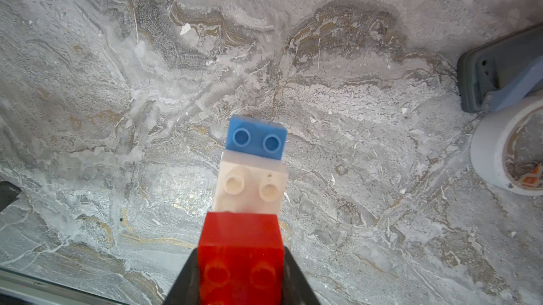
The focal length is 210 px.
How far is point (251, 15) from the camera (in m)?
0.210
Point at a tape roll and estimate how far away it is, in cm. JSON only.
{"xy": [491, 141], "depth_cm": 21.2}
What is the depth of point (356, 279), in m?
0.269
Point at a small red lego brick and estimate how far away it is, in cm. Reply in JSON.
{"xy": [239, 249], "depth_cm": 7.5}
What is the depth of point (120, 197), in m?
0.252
